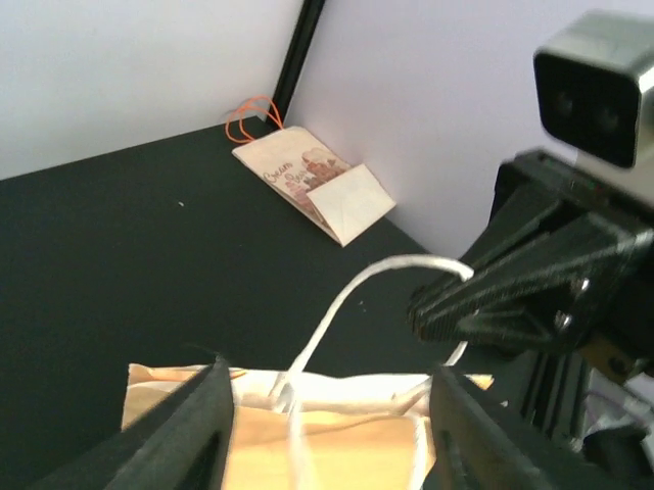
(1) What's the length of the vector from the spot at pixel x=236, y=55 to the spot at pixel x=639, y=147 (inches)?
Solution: About 27 inches
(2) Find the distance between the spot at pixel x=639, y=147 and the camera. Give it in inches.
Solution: About 5 inches
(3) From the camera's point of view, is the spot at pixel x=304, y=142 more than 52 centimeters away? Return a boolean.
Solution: True
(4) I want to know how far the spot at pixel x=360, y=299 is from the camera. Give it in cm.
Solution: About 61 centimeters
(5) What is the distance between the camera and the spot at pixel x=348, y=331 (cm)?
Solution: About 56 centimeters
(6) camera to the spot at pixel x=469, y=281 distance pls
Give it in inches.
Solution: About 6 inches
